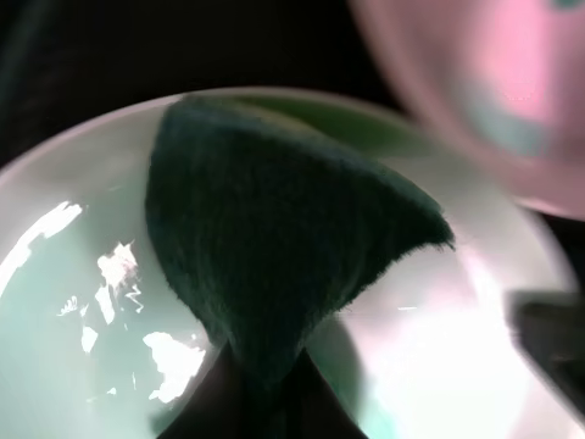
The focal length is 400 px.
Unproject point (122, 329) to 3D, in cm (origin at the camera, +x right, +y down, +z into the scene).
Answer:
(-4.8, 3.1, 10.8)

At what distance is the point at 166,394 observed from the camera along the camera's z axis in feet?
0.37

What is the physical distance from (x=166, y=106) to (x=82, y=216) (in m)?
0.04

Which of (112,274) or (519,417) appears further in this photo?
(519,417)

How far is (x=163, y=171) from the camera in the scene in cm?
9.2

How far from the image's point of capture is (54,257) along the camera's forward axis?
10.1 cm

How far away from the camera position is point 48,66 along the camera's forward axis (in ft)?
0.30

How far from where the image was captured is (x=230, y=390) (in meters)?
0.07

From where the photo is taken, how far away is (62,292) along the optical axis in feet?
0.34

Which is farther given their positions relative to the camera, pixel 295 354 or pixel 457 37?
pixel 457 37

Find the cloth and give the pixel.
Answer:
(273, 232)

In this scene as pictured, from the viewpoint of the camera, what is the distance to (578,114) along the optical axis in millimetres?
119

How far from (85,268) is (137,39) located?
0.06 meters

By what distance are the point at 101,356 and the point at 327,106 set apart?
0.09 m

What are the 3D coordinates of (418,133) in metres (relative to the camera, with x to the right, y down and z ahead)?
(0.033, -0.023, 0.107)

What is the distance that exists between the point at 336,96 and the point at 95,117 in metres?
0.06

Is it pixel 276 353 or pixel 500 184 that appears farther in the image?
pixel 500 184

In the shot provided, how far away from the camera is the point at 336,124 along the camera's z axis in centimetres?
10.1
